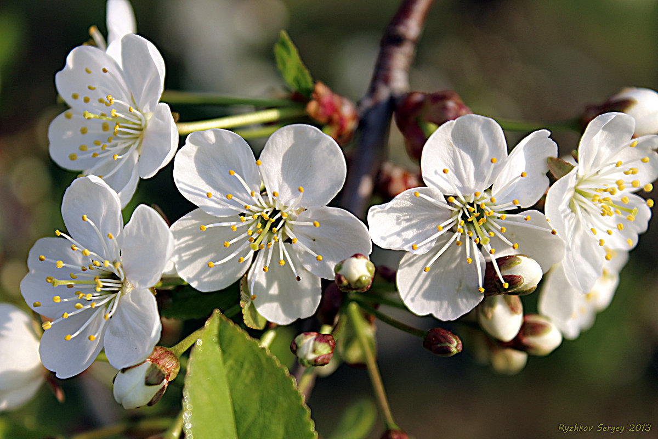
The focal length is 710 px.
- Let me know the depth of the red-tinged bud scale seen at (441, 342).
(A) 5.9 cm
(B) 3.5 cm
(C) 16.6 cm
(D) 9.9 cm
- D
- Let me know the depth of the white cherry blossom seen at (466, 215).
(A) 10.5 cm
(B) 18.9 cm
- A
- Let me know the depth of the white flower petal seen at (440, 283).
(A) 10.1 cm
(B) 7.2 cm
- A
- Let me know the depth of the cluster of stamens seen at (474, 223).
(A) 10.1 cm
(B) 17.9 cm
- A
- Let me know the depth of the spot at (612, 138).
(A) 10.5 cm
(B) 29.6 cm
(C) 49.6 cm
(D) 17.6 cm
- A
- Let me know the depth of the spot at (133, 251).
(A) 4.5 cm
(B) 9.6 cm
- B
